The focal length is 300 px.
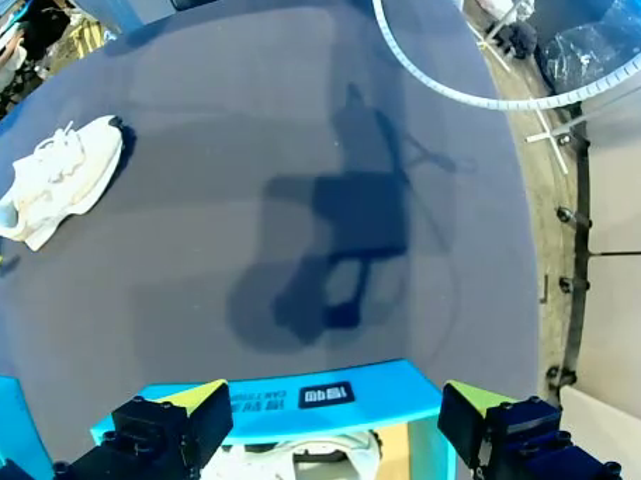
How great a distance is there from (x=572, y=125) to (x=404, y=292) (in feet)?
5.036

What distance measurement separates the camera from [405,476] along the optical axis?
12.82 inches

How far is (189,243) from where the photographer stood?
0.355 metres

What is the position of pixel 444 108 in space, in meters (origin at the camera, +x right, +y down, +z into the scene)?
(0.179, -0.200, 0.383)

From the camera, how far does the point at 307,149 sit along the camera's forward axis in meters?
0.370

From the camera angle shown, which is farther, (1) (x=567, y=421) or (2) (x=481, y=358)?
(1) (x=567, y=421)

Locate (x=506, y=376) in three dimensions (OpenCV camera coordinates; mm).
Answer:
(280, 200, 348)

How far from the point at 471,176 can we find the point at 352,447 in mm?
373

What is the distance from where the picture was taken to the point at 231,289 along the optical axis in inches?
13.82

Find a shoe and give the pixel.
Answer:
(61, 181)

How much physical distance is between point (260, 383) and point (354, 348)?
0.125 metres

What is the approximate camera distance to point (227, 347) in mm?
344

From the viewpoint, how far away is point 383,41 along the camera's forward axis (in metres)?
0.392

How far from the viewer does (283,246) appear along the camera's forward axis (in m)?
0.358

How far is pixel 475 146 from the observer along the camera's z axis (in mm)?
379

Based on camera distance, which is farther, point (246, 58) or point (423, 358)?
point (246, 58)

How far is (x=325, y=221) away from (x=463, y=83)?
32.0 cm
